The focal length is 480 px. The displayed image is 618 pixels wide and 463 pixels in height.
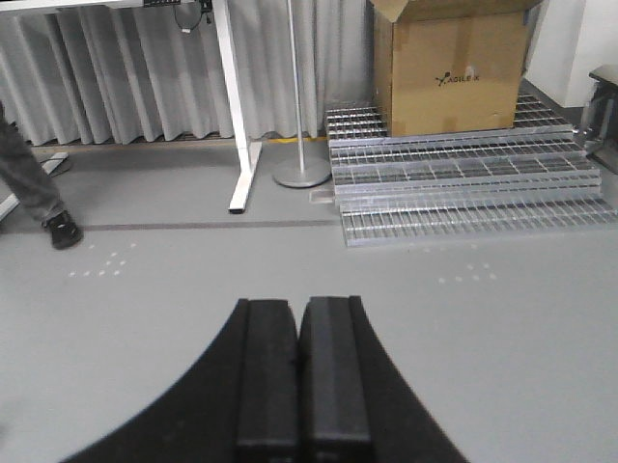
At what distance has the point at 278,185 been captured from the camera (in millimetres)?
2064

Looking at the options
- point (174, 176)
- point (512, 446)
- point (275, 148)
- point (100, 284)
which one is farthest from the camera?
point (275, 148)

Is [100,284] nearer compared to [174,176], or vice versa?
[100,284]

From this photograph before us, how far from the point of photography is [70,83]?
2.383 m

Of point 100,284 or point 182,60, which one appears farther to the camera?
point 182,60

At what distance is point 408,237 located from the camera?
1659mm

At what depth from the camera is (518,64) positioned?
1.743 meters

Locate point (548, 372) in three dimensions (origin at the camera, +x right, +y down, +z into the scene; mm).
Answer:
(603, 390, 1154)

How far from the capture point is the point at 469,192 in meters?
1.739

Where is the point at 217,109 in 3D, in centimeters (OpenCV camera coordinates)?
(-40.5, -51.4, 242.6)

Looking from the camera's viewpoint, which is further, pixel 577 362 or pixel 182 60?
pixel 182 60

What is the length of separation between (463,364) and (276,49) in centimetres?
166.3

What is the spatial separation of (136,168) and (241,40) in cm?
79.4

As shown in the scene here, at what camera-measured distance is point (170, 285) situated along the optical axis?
155.1 cm

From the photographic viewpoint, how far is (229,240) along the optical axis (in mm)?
1740

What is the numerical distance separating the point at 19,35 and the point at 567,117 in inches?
101.91

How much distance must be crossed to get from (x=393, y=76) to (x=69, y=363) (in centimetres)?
141.2

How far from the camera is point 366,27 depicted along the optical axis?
2.308m

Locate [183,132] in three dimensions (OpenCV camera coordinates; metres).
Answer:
(-0.609, -0.418, 2.564)

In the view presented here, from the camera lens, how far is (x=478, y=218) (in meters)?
1.725

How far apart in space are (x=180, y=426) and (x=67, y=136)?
9.162 feet

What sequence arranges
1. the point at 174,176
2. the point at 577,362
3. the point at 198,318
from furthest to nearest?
1. the point at 174,176
2. the point at 198,318
3. the point at 577,362

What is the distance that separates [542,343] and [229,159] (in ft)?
5.153
